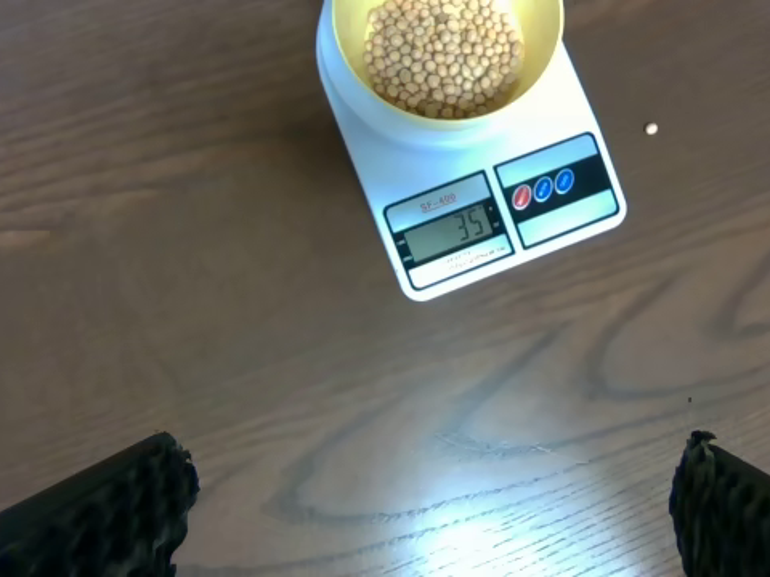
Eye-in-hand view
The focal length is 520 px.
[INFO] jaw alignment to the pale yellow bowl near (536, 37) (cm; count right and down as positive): [5.5, -7.1]
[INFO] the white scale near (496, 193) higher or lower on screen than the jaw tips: higher
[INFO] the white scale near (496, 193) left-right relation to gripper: right
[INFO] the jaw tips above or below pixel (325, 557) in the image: above
